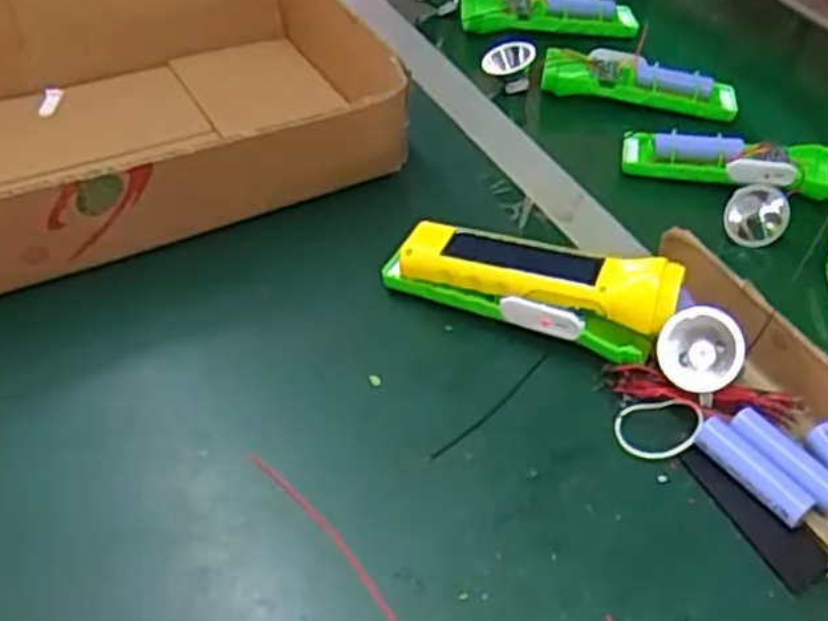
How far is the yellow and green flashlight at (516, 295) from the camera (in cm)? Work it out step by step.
Endpoints: (381, 267), (674, 313)
True size ≈ 17.4 cm
Size in the image = √((674 - 381)² + (313 - 267)²) = 297 px
Focal length ≈ 850 px
Depth = focal length · true size / size in the image = 850 · 17.4 / 297 = 49.8 cm
